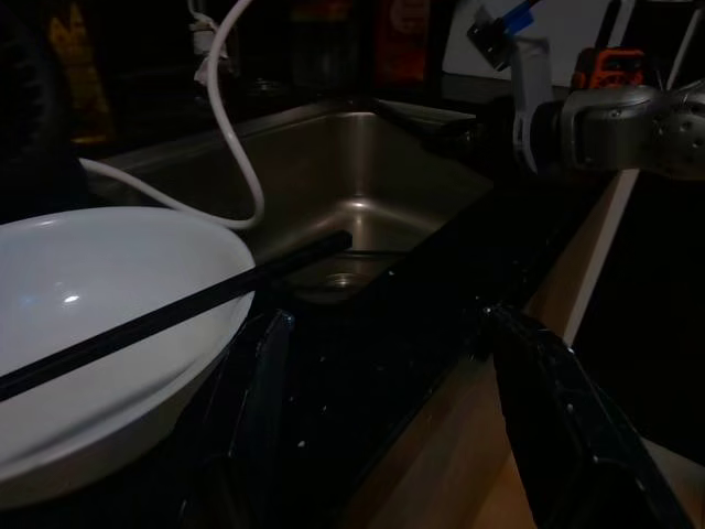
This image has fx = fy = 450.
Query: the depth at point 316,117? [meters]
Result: 0.615m
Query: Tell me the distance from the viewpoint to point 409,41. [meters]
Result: 0.771m
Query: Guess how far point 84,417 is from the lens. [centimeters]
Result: 17.8cm
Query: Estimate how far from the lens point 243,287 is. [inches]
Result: 6.9in
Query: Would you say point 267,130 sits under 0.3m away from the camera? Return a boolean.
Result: false
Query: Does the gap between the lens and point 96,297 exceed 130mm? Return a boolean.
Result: true
